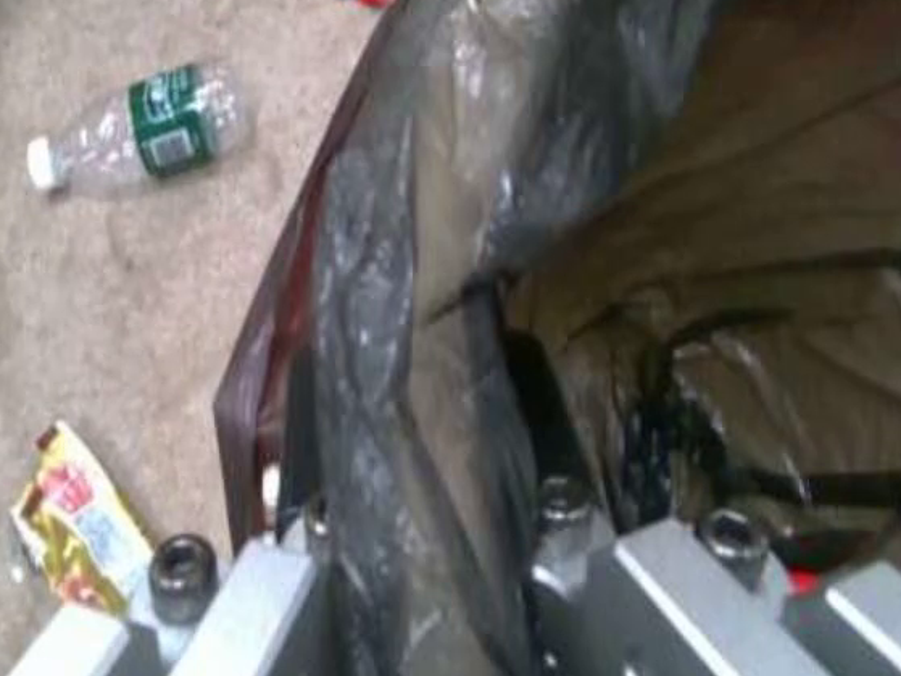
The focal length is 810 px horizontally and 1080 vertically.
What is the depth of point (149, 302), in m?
0.658
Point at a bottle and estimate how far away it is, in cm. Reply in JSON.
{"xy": [182, 118], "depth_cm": 67.5}
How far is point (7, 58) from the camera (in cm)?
81.5
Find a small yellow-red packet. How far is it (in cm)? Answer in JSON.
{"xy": [79, 533], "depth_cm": 54.1}
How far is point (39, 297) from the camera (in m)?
0.673
